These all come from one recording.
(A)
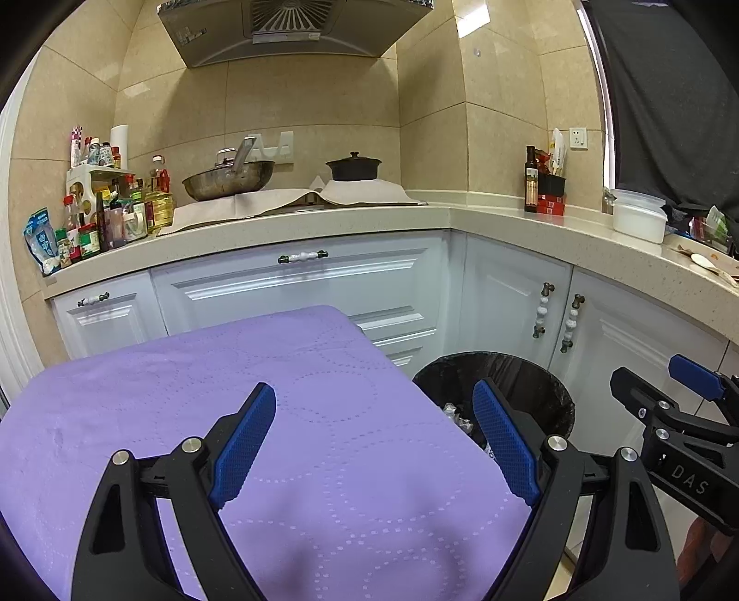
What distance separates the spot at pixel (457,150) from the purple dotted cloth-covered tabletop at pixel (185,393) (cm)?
98 cm.
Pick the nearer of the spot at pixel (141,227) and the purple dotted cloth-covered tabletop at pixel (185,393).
The purple dotted cloth-covered tabletop at pixel (185,393).
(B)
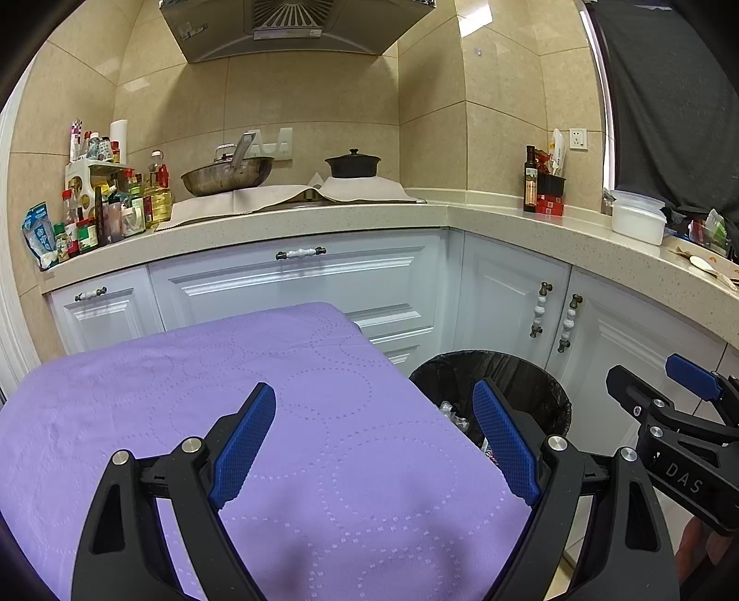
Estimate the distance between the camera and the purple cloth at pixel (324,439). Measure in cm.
25 cm.
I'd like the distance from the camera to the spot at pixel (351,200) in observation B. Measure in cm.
67 cm.
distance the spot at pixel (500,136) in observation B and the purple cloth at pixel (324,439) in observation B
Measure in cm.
103 cm.
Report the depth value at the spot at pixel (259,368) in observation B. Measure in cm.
35 cm.
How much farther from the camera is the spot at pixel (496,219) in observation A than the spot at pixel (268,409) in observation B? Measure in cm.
47 cm.
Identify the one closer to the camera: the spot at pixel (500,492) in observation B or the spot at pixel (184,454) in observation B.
The spot at pixel (184,454) in observation B.
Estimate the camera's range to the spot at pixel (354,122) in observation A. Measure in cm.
106 cm.
